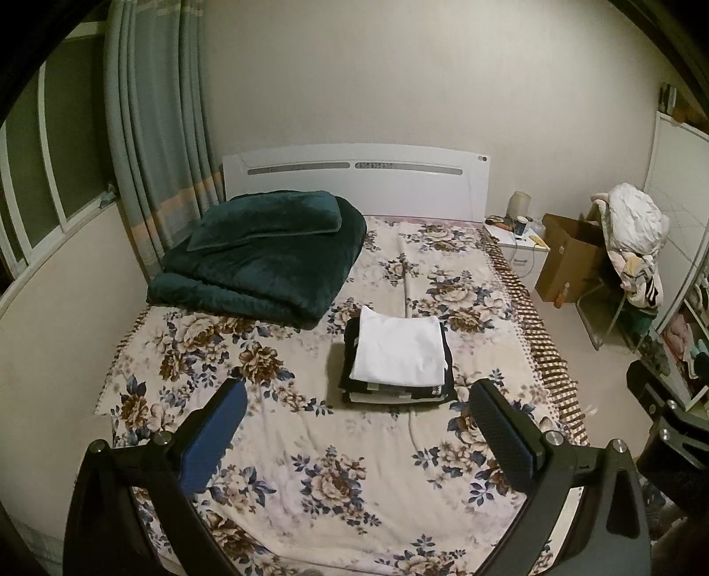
Locate the white headboard and estimate the distance from the camera (cm).
(x=354, y=177), 155.9 centimeters

What is the direct line distance between the spot at (x=348, y=411) and the white garment near (x=401, y=348)?
22.8 centimeters

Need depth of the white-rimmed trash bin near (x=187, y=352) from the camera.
Not in frame

From the camera's point of view, is the bed near (x=275, y=443) more than 30 centimeters away?
Yes

